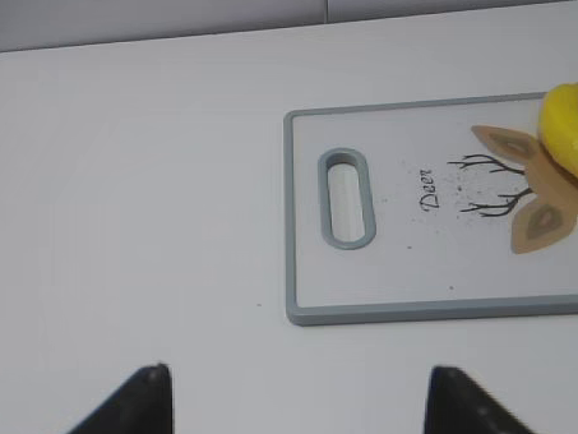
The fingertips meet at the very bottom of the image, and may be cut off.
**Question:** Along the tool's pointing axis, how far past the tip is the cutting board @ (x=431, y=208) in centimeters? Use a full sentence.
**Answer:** Projected onto the approach axis, the distance from the fingertips to the cutting board @ (x=431, y=208) comes to 35.2 cm.

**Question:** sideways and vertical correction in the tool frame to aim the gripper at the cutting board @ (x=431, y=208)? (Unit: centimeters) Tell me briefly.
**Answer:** Move the gripper 10.5 cm right and 6.6 cm down.

